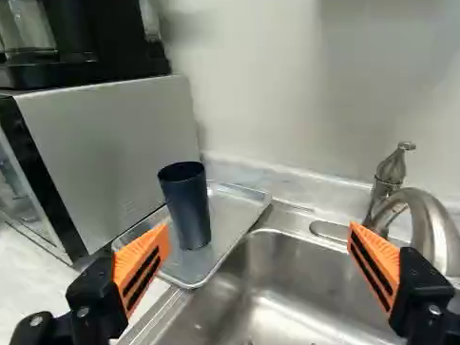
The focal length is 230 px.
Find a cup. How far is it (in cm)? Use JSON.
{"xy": [187, 206], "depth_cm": 41.7}
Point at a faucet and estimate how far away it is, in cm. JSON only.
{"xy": [433, 225], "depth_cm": 24.2}
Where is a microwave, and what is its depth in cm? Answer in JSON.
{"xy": [106, 154], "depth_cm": 41.3}
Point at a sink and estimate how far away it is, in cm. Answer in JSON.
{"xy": [272, 297], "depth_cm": 56.4}
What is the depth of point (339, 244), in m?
0.477
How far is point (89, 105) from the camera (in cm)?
36.9
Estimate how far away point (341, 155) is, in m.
0.541
